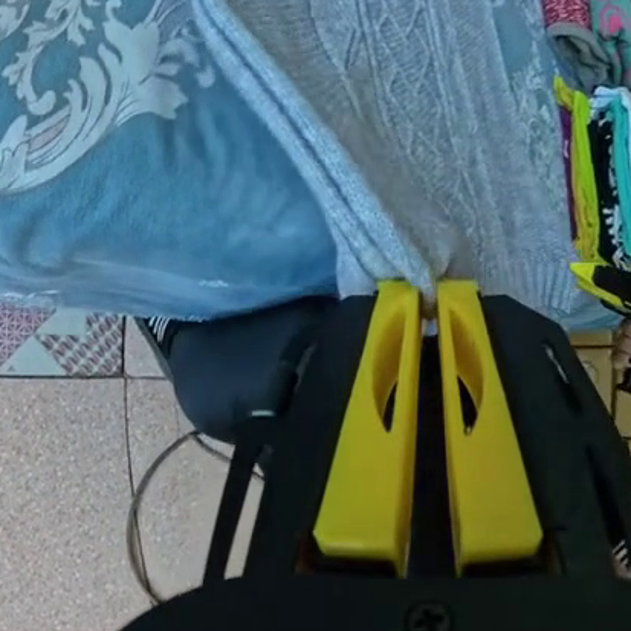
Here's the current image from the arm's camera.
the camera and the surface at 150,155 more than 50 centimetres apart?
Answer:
no
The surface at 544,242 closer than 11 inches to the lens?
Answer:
no
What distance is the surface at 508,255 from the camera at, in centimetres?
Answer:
50.7 centimetres
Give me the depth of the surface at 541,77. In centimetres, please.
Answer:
72.5 centimetres
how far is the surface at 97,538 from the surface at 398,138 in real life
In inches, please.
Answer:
34.7 inches
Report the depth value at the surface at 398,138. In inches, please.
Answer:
14.7 inches
